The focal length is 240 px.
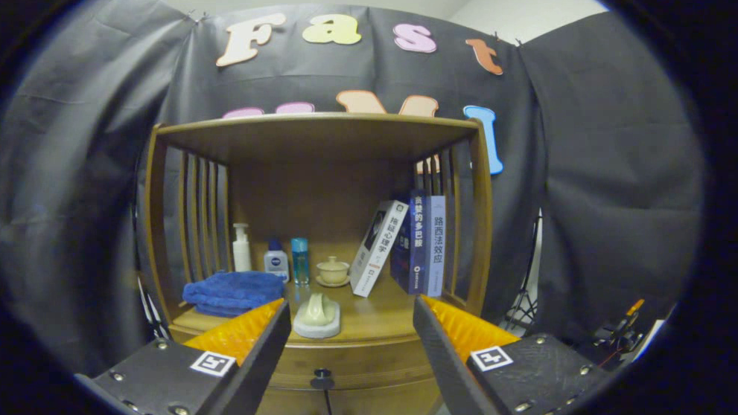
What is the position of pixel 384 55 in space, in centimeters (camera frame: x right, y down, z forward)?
(6.9, -64.7, 73.6)

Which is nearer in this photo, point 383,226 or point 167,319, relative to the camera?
point 167,319

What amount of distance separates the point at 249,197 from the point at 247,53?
631 millimetres

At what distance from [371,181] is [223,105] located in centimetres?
56.6

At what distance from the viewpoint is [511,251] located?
88.3 centimetres

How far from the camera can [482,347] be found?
78 mm

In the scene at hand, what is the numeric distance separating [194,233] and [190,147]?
20.2 centimetres

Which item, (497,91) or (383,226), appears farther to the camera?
(497,91)

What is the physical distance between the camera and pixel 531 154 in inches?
34.16

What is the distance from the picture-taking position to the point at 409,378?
1.043 feet

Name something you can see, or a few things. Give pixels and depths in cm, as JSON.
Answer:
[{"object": "folded blue towel", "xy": [233, 292], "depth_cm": 35.6}, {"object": "slim blue bottle", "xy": [298, 261], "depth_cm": 56.4}, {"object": "lidded cream cup", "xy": [333, 271], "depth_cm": 55.3}, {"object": "pale soap dish", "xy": [317, 317], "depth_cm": 33.3}, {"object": "white pump bottle", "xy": [241, 247], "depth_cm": 54.9}, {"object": "dark round knob", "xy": [322, 375], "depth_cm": 28.7}]

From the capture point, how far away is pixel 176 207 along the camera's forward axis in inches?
24.00

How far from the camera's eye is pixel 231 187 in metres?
0.608

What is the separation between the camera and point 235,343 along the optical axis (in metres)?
0.078

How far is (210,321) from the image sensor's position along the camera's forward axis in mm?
320

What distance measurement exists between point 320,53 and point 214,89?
398mm

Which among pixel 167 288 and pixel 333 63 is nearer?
pixel 167 288

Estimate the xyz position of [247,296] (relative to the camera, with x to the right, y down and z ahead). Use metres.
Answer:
(-0.207, 0.177, 0.357)
